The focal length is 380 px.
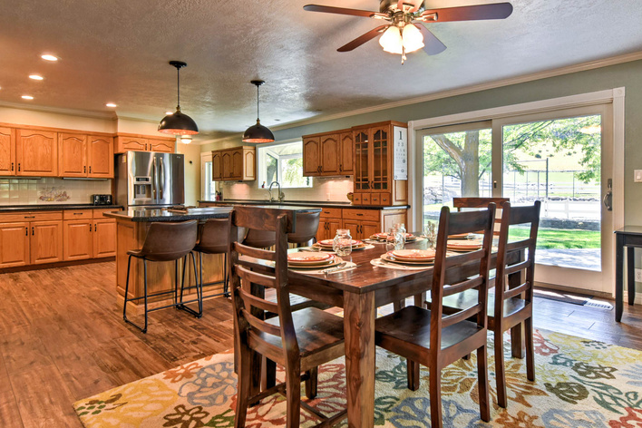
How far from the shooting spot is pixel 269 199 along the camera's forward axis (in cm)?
818

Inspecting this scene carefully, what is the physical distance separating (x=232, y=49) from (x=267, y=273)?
2.59 meters

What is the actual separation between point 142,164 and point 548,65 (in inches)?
244

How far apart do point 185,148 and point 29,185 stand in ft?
12.0

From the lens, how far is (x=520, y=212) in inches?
77.9

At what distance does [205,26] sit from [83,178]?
16.1ft

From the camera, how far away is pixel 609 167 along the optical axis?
379 centimetres

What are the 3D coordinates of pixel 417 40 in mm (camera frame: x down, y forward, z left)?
(-1048, 2212, -582)

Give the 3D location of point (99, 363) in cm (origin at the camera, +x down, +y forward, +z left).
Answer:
(97, 267, 145)

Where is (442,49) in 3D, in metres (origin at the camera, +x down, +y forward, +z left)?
(-1.13, 2.53, -0.83)

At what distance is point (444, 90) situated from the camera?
4.94 m

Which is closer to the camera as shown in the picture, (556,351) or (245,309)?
(245,309)

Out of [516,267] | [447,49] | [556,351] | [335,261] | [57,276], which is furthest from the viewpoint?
[57,276]

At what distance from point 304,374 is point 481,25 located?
2789mm

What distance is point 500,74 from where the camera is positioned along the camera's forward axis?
420 cm

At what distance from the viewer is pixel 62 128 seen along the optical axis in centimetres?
638

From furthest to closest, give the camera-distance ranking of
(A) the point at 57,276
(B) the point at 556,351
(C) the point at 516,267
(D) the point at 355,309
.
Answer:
(A) the point at 57,276 → (B) the point at 556,351 → (C) the point at 516,267 → (D) the point at 355,309

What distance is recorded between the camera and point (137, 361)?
8.79 ft

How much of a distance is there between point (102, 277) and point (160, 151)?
272 cm

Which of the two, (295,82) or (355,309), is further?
(295,82)

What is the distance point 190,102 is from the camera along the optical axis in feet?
18.2

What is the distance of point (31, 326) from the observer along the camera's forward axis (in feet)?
11.1

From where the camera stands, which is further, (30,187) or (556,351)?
(30,187)
